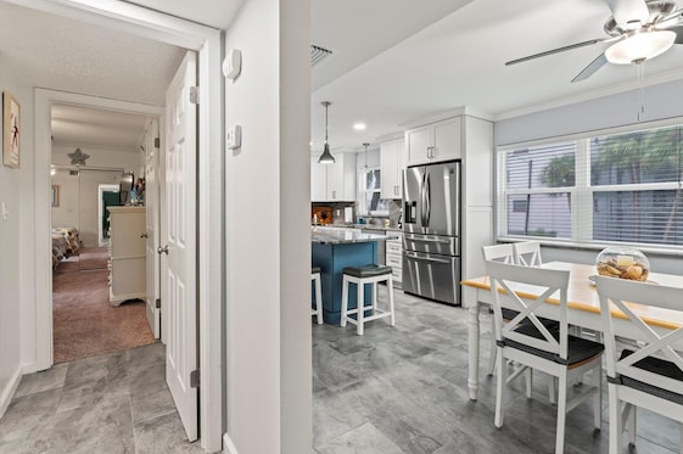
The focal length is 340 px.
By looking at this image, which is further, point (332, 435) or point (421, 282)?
point (421, 282)

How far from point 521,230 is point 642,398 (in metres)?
3.01

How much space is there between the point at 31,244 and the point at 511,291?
332 centimetres

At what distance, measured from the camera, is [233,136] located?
151 centimetres

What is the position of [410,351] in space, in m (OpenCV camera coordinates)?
(0.60, 1.07, 2.96)

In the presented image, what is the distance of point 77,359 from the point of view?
282 centimetres

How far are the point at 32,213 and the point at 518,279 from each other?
335 centimetres

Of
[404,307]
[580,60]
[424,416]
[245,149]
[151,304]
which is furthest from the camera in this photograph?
[404,307]

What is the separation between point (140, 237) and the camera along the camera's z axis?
424 cm

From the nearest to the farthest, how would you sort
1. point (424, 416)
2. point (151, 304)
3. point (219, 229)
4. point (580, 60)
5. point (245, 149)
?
point (245, 149) → point (219, 229) → point (424, 416) → point (580, 60) → point (151, 304)

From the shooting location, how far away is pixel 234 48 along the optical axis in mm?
1566

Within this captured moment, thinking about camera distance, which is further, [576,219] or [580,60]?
[576,219]

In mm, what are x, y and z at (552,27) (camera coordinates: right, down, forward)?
(1396, -1325, 2187)

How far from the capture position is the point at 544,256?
3912 millimetres

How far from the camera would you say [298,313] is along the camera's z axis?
1191mm

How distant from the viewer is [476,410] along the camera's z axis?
209 centimetres

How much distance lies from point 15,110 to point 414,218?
13.3ft

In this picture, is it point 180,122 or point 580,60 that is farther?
point 580,60

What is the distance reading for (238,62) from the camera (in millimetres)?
1462

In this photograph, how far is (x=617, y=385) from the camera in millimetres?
1495

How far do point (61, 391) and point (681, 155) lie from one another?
5.23m

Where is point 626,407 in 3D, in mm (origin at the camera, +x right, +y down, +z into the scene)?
(1432, 903, 1706)

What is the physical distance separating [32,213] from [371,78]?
118 inches
